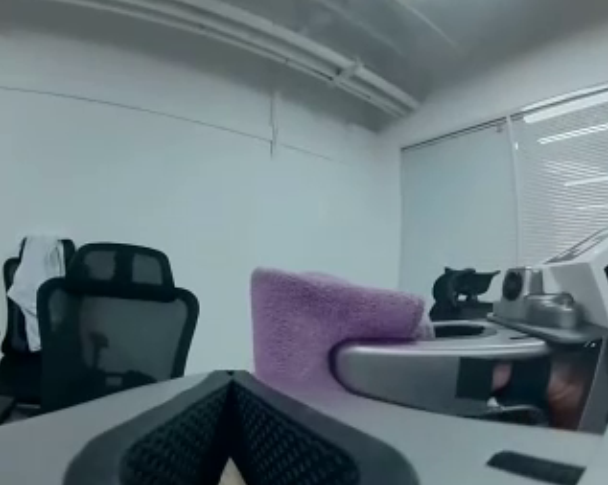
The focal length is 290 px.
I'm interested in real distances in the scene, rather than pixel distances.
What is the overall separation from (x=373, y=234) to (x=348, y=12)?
2.066 meters

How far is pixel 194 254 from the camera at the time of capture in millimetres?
1913

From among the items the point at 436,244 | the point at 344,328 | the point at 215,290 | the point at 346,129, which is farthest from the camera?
the point at 346,129

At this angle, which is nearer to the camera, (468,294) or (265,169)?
(468,294)

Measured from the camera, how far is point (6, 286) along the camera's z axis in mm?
1047

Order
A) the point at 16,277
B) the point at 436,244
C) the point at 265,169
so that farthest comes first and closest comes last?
1. the point at 436,244
2. the point at 265,169
3. the point at 16,277

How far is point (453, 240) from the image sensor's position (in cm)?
246.1

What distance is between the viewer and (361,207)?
2902 mm

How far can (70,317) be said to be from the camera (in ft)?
2.230

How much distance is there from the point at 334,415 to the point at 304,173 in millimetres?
2517

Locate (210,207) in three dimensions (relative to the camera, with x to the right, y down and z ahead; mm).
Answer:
(-669, -250, 1994)

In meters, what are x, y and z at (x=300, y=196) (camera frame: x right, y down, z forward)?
(-0.026, -0.391, 2.478)

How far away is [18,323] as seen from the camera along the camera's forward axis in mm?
1060

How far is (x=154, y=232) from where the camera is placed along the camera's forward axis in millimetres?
1748

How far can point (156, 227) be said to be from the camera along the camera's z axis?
175.8 cm

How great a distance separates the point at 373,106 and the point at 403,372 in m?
3.513

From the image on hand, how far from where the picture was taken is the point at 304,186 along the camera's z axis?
2.507 meters

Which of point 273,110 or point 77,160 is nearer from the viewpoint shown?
point 77,160

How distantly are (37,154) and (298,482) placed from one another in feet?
7.016

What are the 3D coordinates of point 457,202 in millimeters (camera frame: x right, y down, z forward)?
(1318, -328, 2453)

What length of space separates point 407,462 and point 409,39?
352.2 cm

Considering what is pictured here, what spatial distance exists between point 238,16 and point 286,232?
1.648m
